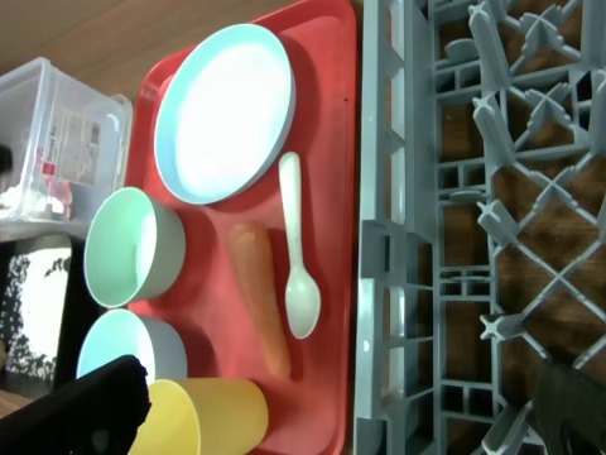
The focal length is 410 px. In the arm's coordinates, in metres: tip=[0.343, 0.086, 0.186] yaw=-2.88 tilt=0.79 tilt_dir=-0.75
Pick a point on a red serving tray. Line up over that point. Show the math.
Red serving tray: at (201, 305)
Going straight down, the gripper lands at: (483, 340)
Error right in the image: about -0.260 m
Error up in the image: about 0.024 m
Image right, in the arm's axes = (cos(yaw), sin(yaw)) = (cos(-2.88), sin(-2.88)) = (-0.966, -0.259)
Image up, in the arm's axes = (-sin(yaw), cos(yaw)) = (0.259, -0.966)
Move = error right * image right + error up * image up = -0.260 * (-0.966, -0.259) + 0.024 * (0.259, -0.966) = (0.257, 0.044) m
Goal = tip + move = (0.343, 0.086) + (0.257, 0.044) = (0.600, 0.130) m
Length of the move = sqrt(0.257^2 + 0.044^2) = 0.261 m
Lined up before moving (within 0.02 m)? 0.261 >= 0.02, so no
